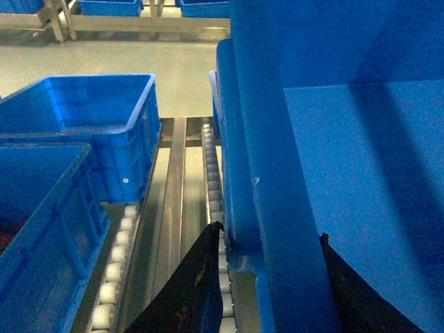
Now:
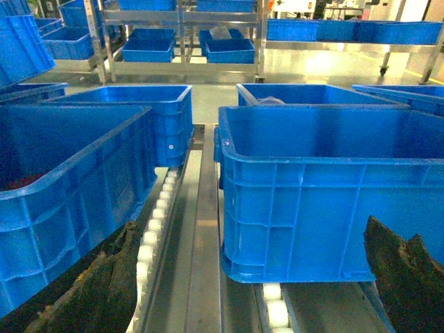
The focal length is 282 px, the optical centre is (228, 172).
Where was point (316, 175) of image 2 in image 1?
out of view
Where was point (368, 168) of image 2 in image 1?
out of view
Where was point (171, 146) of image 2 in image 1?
[125, 180]
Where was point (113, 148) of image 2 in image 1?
[16, 270]
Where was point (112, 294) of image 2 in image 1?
on the gripper
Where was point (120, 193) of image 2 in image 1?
[42, 307]
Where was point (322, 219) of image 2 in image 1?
out of view
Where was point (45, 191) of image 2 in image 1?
out of view
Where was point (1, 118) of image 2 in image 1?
out of view
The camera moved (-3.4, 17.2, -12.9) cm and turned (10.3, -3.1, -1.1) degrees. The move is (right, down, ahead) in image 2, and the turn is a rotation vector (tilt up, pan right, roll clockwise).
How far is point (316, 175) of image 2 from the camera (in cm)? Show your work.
In image 1: out of view, so can't triangulate
Estimated depth ~ 28.3 cm
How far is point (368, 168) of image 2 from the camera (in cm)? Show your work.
In image 1: out of view, so can't triangulate
Estimated depth ~ 28.1 cm
